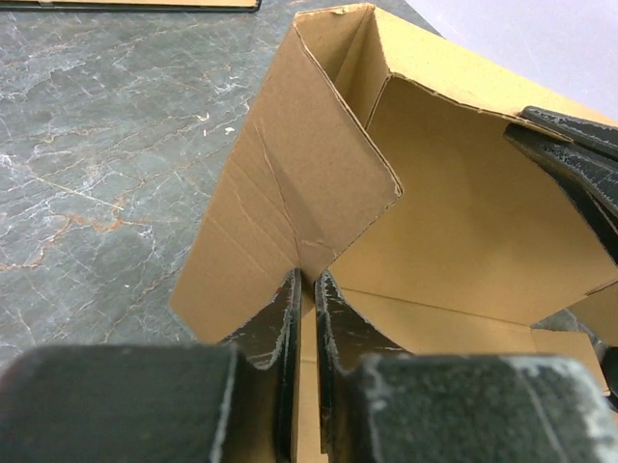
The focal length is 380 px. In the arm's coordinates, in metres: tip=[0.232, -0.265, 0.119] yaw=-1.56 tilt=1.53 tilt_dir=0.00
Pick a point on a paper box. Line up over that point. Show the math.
Paper box: pixel (372, 163)
Spot straight below the gripper: (310, 279)
Offset right in the image: about -0.003 m
Offset up in the image: about 0.008 m
Image right, in the arm's axes = (cos(yaw), sin(yaw)) = (cos(-1.56), sin(-1.56)) = (0.011, -1.000)
Image up, in the arm's axes = (-sin(yaw), cos(yaw)) = (1.000, 0.011)
Move = offset right * image right + offset up * image up = -0.003 * (0.011, -1.000) + 0.008 * (1.000, 0.011) = (0.008, 0.003) m
Goal = tip + move = (0.232, -0.265) + (0.008, 0.003) = (0.240, -0.262) m
Distance to move = sqrt(0.008^2 + 0.003^2) = 0.009 m
Lined up to begin with (within 0.02 m)? 0.009 < 0.02, so yes
